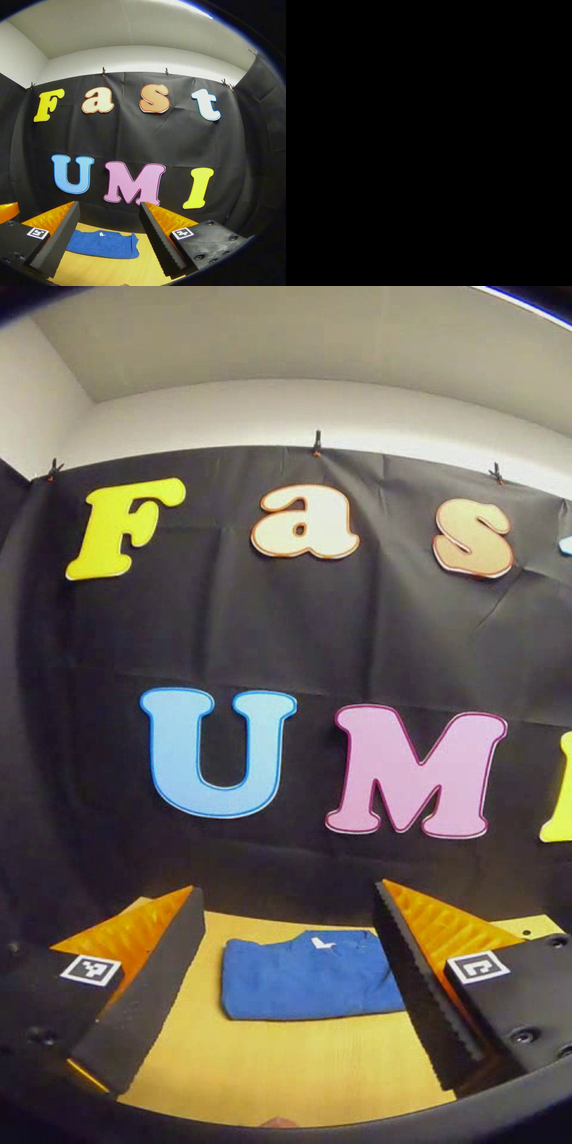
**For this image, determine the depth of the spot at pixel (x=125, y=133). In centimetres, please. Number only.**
71.9

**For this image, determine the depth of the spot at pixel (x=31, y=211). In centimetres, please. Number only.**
63.5

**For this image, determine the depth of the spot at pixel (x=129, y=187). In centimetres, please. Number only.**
69.7

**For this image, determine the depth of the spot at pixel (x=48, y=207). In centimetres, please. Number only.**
71.5

